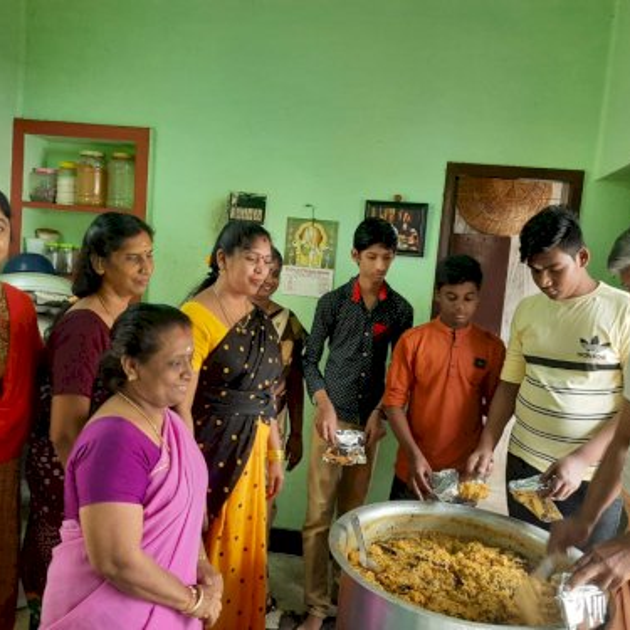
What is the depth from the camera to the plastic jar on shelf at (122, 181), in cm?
318.4
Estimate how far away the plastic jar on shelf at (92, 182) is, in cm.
315.6
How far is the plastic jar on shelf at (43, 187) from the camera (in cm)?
319.1
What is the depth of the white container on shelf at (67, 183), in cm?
315.4
